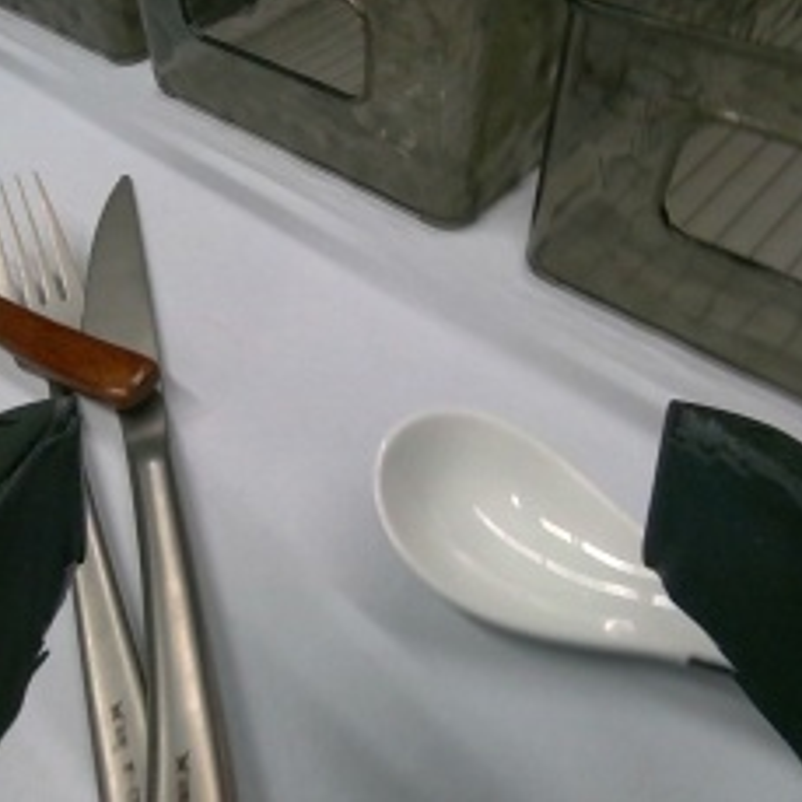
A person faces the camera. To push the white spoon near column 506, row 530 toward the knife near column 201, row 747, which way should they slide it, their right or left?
right
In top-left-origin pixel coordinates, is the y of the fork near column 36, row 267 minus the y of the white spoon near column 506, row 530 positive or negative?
negative
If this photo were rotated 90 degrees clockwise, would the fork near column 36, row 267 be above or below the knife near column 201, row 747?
above
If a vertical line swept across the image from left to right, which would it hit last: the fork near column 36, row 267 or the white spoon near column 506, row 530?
the white spoon
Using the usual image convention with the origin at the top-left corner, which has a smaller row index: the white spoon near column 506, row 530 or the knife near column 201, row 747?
the white spoon
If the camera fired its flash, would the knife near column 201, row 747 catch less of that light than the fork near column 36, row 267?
no
